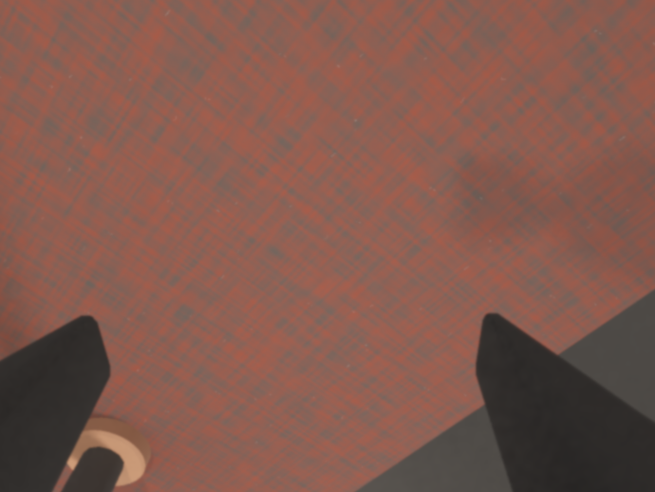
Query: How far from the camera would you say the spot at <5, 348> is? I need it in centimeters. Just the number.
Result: 48.6
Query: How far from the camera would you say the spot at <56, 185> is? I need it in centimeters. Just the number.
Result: 39.8
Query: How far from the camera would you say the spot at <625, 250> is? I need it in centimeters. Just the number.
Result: 40.0
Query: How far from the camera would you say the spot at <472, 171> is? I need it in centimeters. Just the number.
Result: 37.4
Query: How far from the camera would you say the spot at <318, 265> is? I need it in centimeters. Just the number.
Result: 42.2
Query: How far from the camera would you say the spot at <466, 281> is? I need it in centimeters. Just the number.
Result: 42.2
